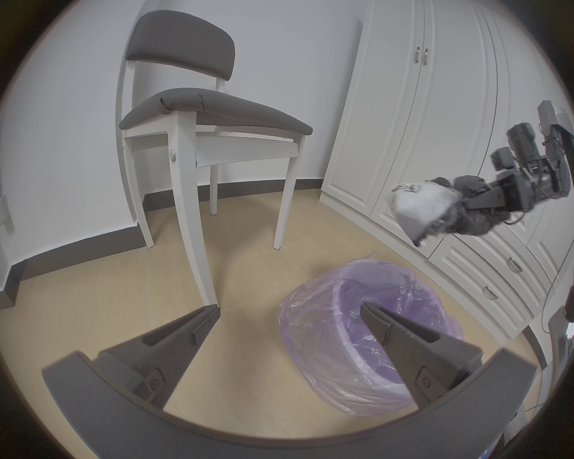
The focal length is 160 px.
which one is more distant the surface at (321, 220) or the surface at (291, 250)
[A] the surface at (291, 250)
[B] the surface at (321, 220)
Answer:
[B]
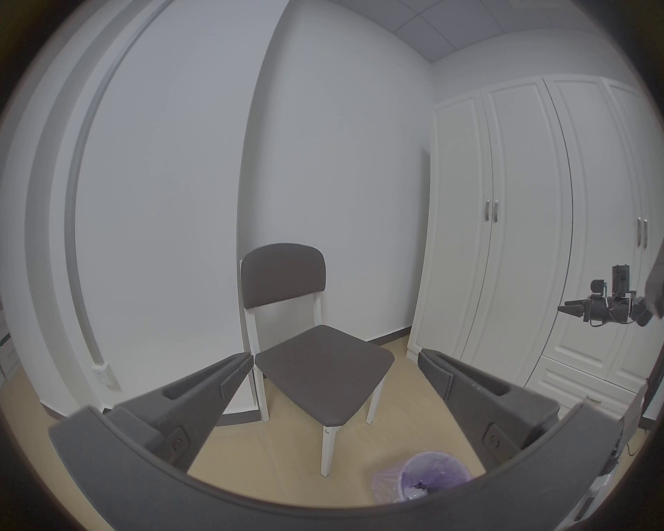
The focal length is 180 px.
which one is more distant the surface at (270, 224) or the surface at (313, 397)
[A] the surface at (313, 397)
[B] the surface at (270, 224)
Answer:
[B]
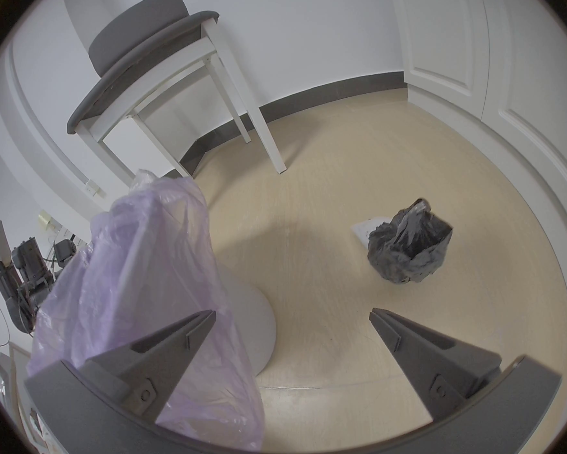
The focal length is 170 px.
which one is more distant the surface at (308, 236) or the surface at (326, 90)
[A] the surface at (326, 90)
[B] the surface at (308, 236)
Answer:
[A]
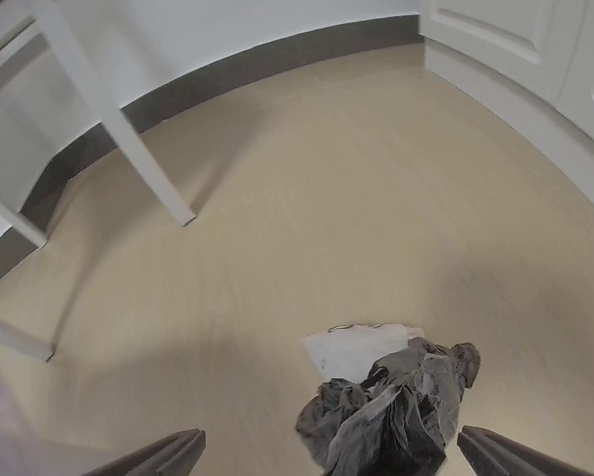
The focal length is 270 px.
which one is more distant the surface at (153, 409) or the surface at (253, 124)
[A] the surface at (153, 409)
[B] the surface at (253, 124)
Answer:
[B]
